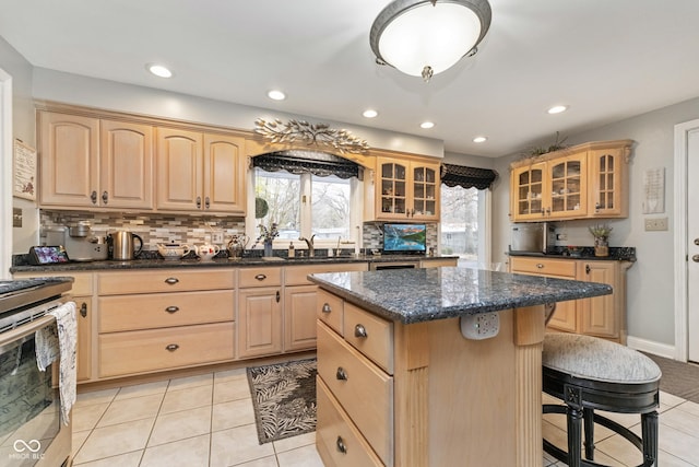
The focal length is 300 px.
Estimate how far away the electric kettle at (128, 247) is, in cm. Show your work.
Edge pixels: (109, 246), (143, 246)
Real size ≈ 29.3 cm
Apparent size = 143 − 109 = 34 px
Depth = focal length × real size ÷ apparent size = 300 × 29.3 ÷ 34 = 258.5 cm
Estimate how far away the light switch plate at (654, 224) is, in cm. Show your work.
Edge pixels: (644, 224), (667, 224)
Real size ≈ 23.3 cm
Apparent size = 667 − 644 = 23 px
Depth = focal length × real size ÷ apparent size = 300 × 23.3 ÷ 23 = 303.9 cm
